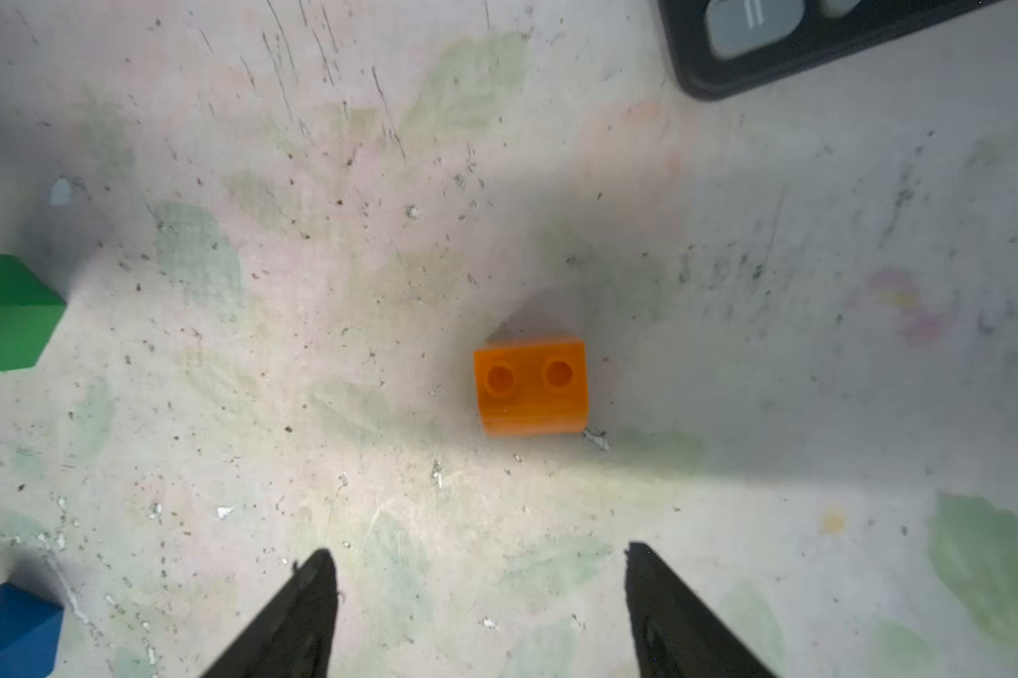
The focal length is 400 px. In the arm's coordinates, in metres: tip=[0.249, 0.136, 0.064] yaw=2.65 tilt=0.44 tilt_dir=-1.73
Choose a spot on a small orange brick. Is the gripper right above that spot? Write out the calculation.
Small orange brick: pixel (531, 385)
Going straight down, the gripper lands at: (495, 476)
Gap right in the image: about 0.012 m
Gap up in the image: about 0.036 m
Image right, in the arm's axes = (cos(yaw), sin(yaw)) = (cos(2.65), sin(2.65)) = (-0.882, 0.472)
Image up, in the arm's axes = (-sin(yaw), cos(yaw)) = (-0.472, -0.882)
Move = gap right * image right + gap up * image up = 0.012 * (-0.882, 0.472) + 0.036 * (-0.472, -0.882) = (-0.028, -0.026) m
Target = tip + move = (0.249, 0.136) + (-0.028, -0.026) = (0.221, 0.110) m
Distance to move = sqrt((-0.028)^2 + (-0.026)^2) = 0.038 m
Lined up (within 0.02 m)? 0.038 >= 0.02, so no
